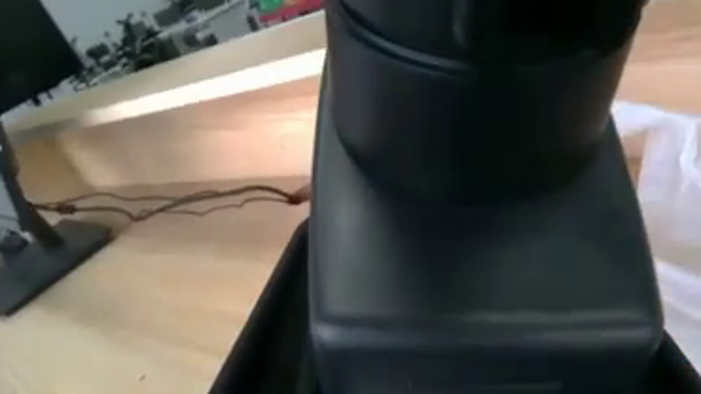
Q1. what depth is the scanner near (474,288) at
Round it. Write numbers in words.
A1. Six centimetres

Q2. how far away is point (95,165) from the camera in this shot
Round it. Write numbers in words.
A2. One hundred sixteen centimetres

Q3. how far is it point (510,239) to point (105,192)
Round it. Write numbers in words.
A3. One hundred seventeen centimetres

Q4. What's the z-distance of point (105,192) from the camera? Round it. Write numbers in words.
A4. One hundred fifteen centimetres

Q5. 60 centimetres — is point (256,180) closer than that to the camera? (yes/no)
A5. No

Q6. Which sits in front relative to the camera, point (258,95) or point (567,192)?
A6. Point (567,192)

Q7. What's the z-distance of point (52,302) from the camera? Round it. Write numbers in words.
A7. Eighty centimetres

Q8. Determine the distance from the scanner near (474,288) to point (258,95). Round it. Write numbers in words.
A8. Seventy-two centimetres

